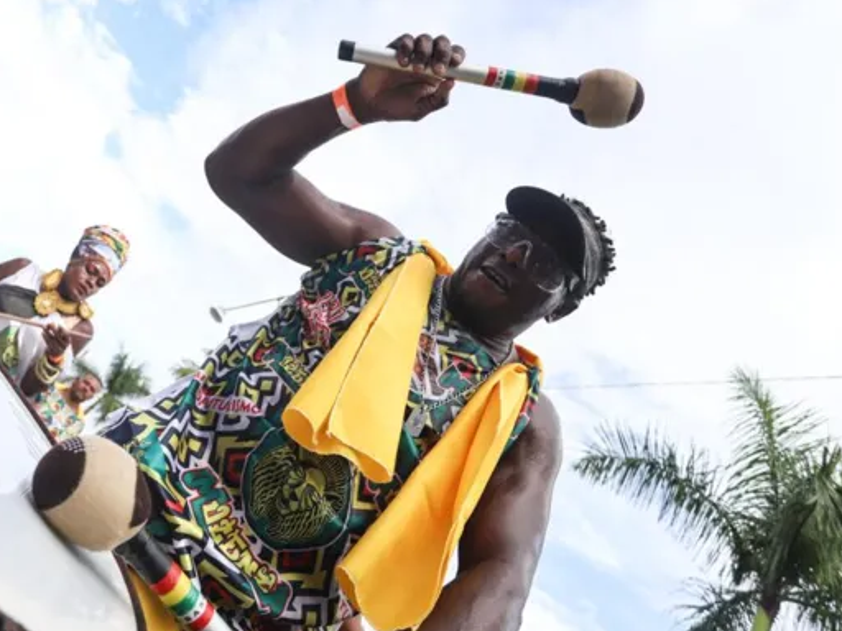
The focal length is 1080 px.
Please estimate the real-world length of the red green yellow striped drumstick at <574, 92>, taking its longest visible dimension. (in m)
0.38 m
